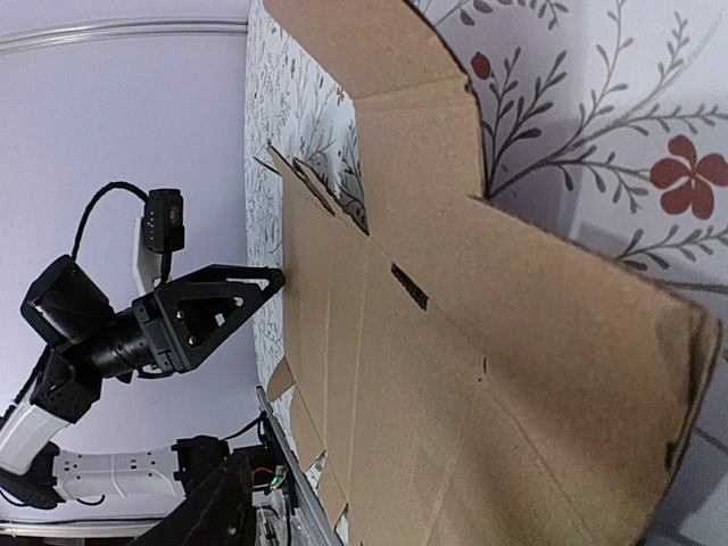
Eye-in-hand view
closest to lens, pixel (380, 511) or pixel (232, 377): Pixel (380, 511)
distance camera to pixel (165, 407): 64.7 cm
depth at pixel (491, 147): 9.1 cm
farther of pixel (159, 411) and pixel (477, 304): Pixel (159, 411)
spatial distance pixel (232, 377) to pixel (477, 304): 69.6 cm
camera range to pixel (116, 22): 54.6 cm
